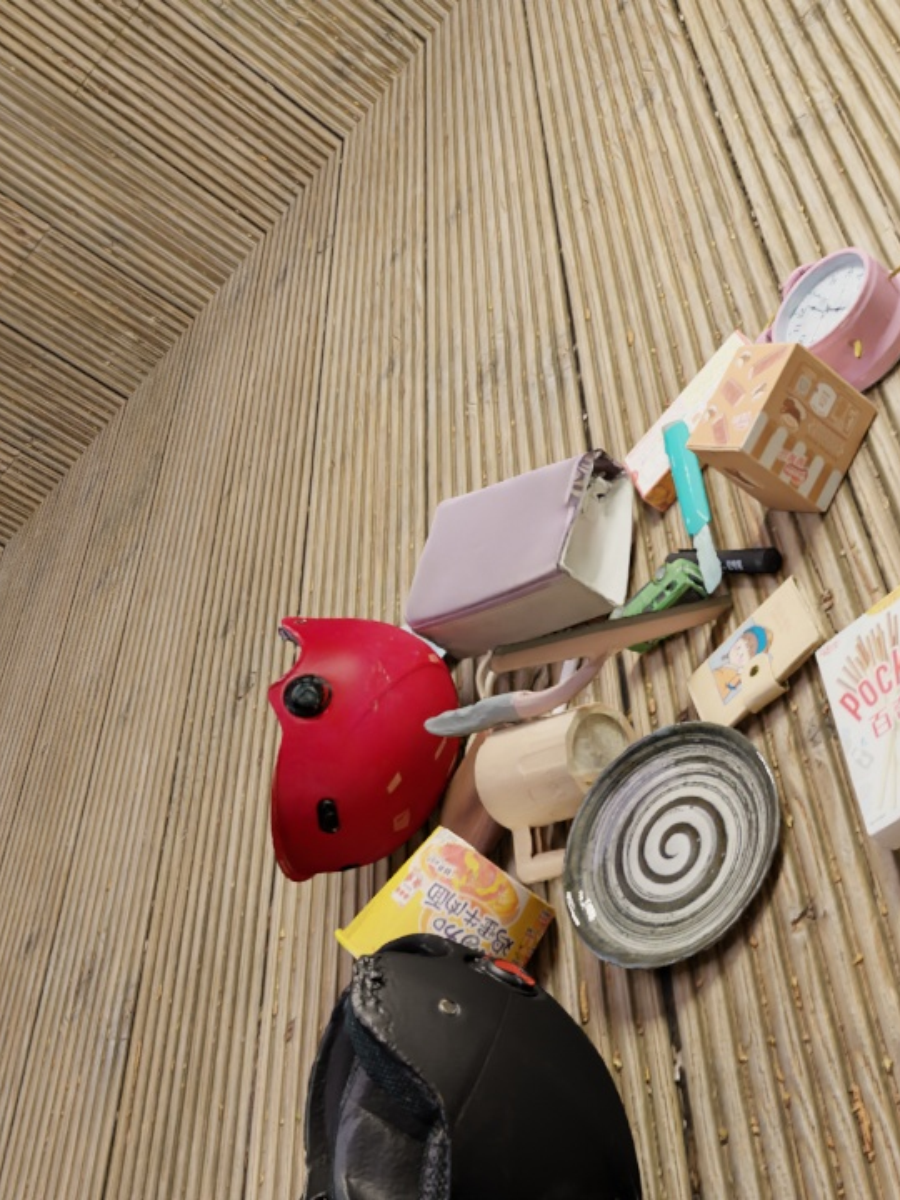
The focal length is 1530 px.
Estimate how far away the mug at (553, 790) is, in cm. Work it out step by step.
Edge pixels: (611, 709), (520, 879)
Physical size ~ 14.6 cm
Size in the image = sqrt((611 - 520)**2 + (879 - 709)**2) = 193 px
Distance from the camera = focal length * physical size / size in the image = 1530 * 14.6 / 193 = 115.7 cm
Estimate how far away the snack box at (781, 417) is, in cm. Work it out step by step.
Edge pixels: (715, 386), (850, 466)
Physical size ~ 11.9 cm
Size in the image = sqrt((850 - 715)**2 + (466 - 386)**2) = 157 px
Distance from the camera = focal length * physical size / size in the image = 1530 * 11.9 / 157 = 116.0 cm
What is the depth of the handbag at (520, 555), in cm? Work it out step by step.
Edge pixels: (404, 601), (632, 526)
Physical size ~ 21.1 cm
Size in the image = sqrt((632 - 404)**2 + (601 - 526)**2) = 240 px
Distance from the camera = focal length * physical size / size in the image = 1530 * 21.1 / 240 = 134.5 cm
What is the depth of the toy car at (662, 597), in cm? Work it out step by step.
Edge pixels: (627, 649), (702, 576)
Physical size ~ 8.2 cm
Size in the image = sqrt((702 - 627)**2 + (649 - 576)**2) = 105 px
Distance from the camera = focal length * physical size / size in the image = 1530 * 8.2 / 105 = 119.5 cm
